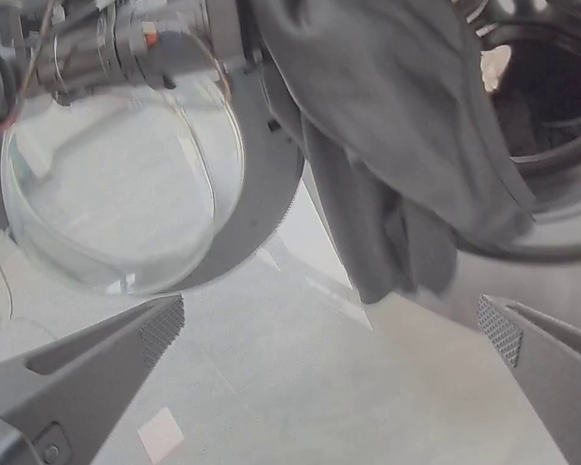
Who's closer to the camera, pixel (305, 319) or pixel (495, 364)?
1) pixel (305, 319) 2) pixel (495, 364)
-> 2
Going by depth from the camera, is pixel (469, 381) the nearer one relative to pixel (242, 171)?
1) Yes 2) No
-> 2
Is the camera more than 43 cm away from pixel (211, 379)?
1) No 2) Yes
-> 2
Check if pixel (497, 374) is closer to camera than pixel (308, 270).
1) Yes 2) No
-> 1
